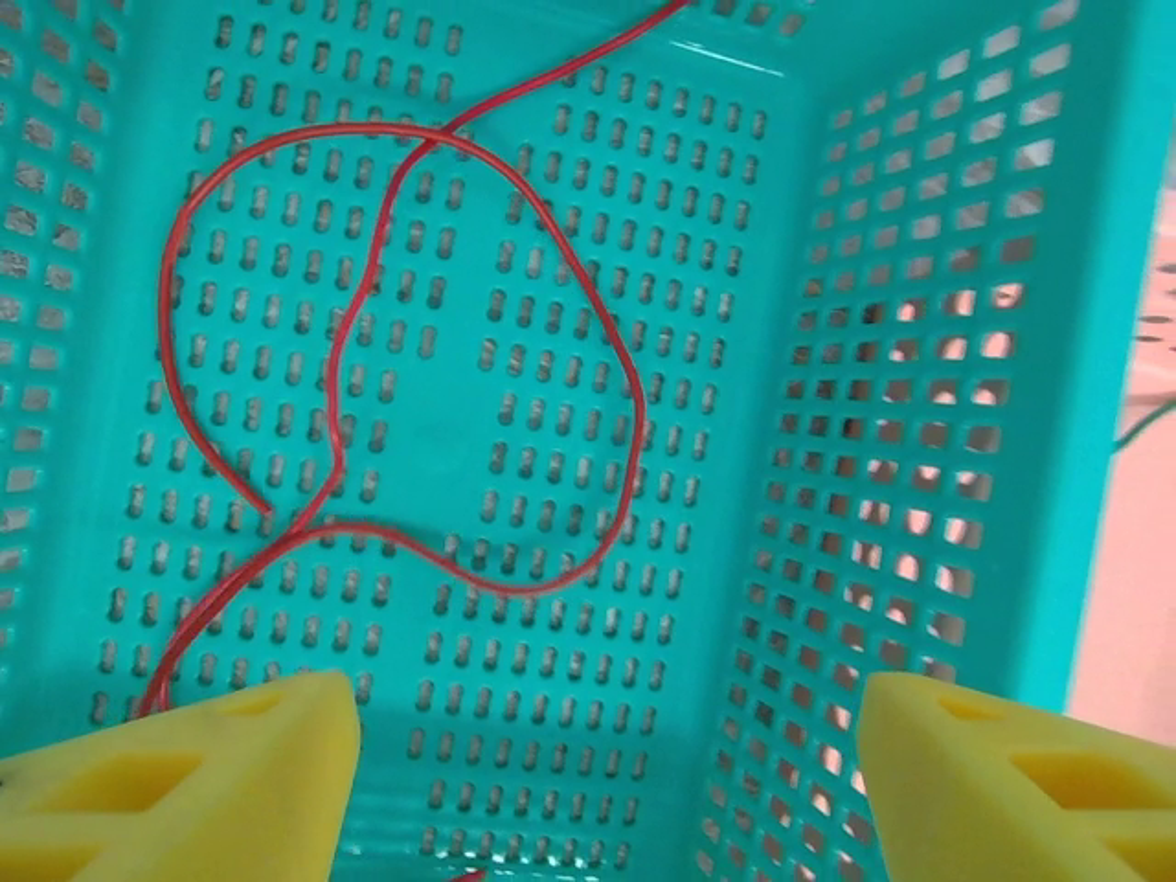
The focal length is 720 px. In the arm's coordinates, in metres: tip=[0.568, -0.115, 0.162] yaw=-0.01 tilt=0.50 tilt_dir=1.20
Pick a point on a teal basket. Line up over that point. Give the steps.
Teal basket: at (919, 368)
Going straight down, the gripper lands at: (526, 562)
Offset right in the picture ≈ 0.091 m
Offset up in the picture ≈ 0.054 m
Picture right, in the arm's axes = (cos(yaw), sin(yaw)) = (cos(-0.01), sin(-0.01)) = (1.000, -0.010)
Picture up, in the arm's axes = (-sin(yaw), cos(yaw)) = (0.010, 1.000)
Move = offset right × picture right + offset up × picture up = 0.091 × (1.000, -0.010) + 0.054 × (0.010, 1.000) = (0.092, 0.053) m
New position = tip + move = (0.568, -0.115) + (0.092, 0.053) = (0.660, -0.062) m
Length of the move = √(0.092² + 0.053²) = 0.106 m
Lined up already (within 0.02 m)? 0.106 ≥ 0.02, so no
